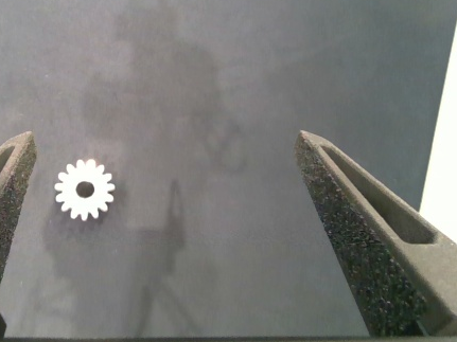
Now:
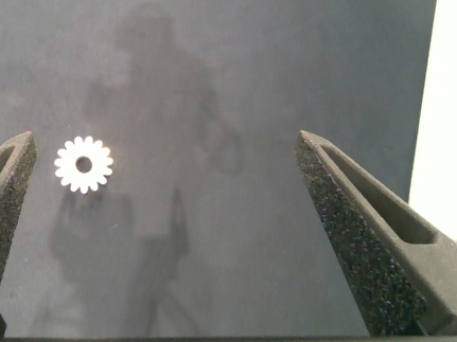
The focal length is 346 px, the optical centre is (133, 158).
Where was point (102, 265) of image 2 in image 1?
[100, 292]
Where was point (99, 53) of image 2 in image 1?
[105, 69]
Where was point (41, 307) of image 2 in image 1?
[35, 334]
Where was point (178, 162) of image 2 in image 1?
[183, 186]
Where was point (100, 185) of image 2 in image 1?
[101, 209]
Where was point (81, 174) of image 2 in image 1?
[82, 199]
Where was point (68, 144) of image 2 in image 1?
[69, 168]
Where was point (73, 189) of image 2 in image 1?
[72, 213]
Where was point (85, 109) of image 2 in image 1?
[88, 128]
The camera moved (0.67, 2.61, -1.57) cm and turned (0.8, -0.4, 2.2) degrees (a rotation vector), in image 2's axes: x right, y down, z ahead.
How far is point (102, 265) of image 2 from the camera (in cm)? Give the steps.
Same point in image 1: (100, 292)
Lens distortion: small
With the camera's turn undone = (100, 292) rotated by (-0.8, 0.4, -2.2) degrees = (108, 299)
Disparity in y = 299 - 265 = 34 px
Pixels from centre = 299 - 158 = 141 px
Depth = (focal length * move down - pixels from centre * move ahead) / disparity = (346 * 2.61 - 141 * (-1.57)) / 34 = (903.06 - (-221.37)) / 34 = 1124.43 / 34 = 33.1 cm
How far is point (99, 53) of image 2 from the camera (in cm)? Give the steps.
Same point in image 1: (105, 69)
Lens distortion: small
With the camera's turn undone = (105, 69) rotated by (-0.8, 0.4, -2.2) degrees = (104, 75)
Disparity in y = 75 - 53 = 22 px
Pixels from centre = 75 - 158 = -83 px
Depth = (focal length * move down - pixels from centre * move ahead) / disparity = (346 * 2.61 - (-83) * (-1.57)) / 22 = (903.06 - 130.31) / 22 = 772.75 / 22 = 35.1 cm
